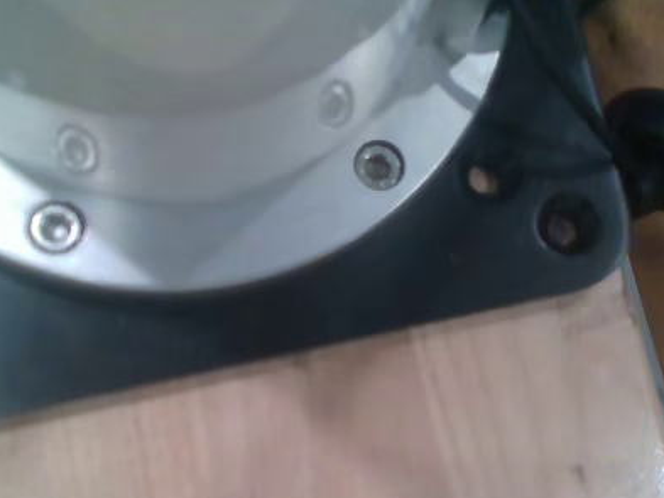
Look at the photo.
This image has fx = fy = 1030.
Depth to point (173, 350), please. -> 16.3 cm or so.
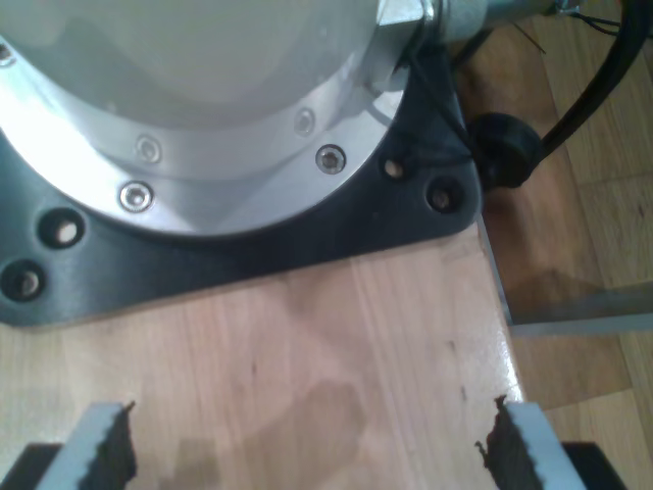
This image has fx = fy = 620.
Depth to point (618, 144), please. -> 96.0 cm or so.
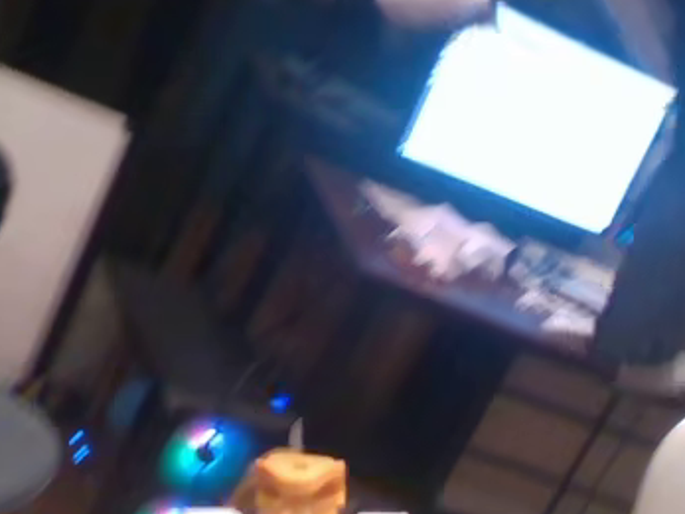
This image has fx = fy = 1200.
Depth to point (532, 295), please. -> 206.9 cm or so.
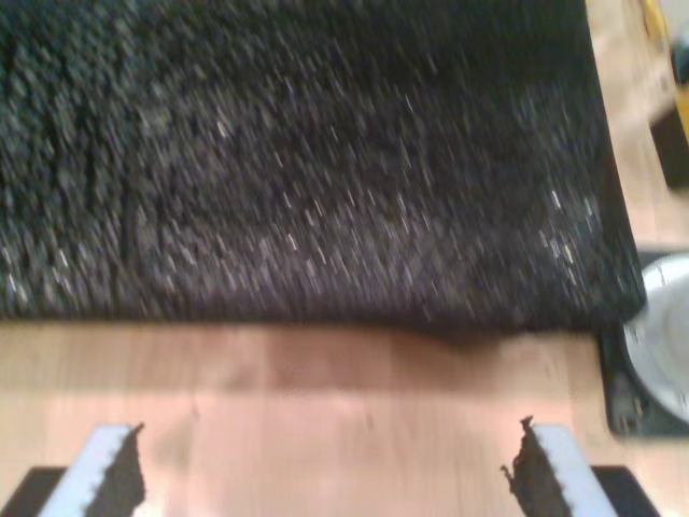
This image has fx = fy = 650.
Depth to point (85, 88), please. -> 38.5 cm or so.
